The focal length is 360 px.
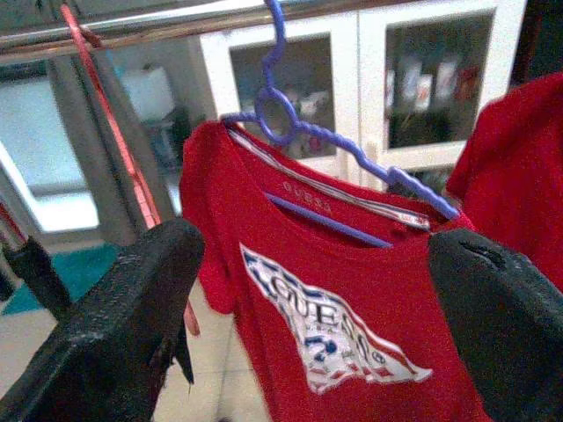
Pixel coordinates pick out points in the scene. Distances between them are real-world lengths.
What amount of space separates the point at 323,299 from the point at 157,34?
10.20 inches

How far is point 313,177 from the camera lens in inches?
10.80

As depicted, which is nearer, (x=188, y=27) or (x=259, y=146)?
(x=188, y=27)

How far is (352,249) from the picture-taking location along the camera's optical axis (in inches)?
10.96

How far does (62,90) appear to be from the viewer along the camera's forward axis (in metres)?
1.039

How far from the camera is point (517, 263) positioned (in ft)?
0.245

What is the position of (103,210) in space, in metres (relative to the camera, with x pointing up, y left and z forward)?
(-0.003, 0.655, 1.257)

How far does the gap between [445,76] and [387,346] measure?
81.2 centimetres

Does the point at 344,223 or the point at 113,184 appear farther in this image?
the point at 113,184

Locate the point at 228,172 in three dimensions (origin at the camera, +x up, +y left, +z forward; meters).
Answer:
(0.036, 0.056, 0.342)

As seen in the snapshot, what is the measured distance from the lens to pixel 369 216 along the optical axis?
0.843 ft

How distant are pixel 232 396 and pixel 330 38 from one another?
929mm

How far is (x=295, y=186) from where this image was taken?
0.296 m

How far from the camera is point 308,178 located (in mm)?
280

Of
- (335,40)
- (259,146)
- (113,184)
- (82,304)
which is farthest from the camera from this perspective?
(113,184)

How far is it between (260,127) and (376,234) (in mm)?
127

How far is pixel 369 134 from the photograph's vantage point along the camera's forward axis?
922 mm
